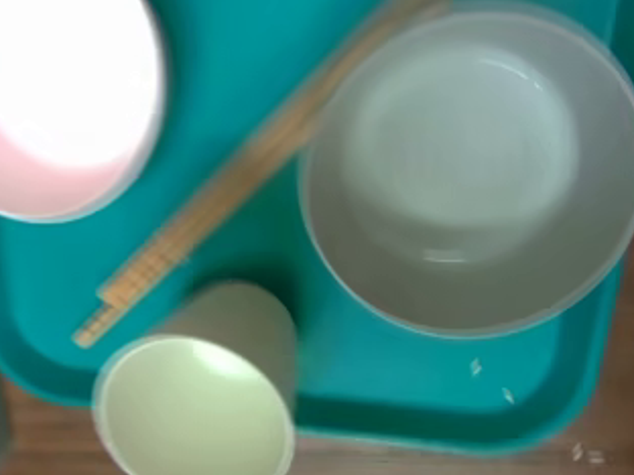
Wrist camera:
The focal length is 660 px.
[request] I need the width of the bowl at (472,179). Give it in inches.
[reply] 5 in
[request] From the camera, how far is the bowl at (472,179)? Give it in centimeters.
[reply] 28 cm
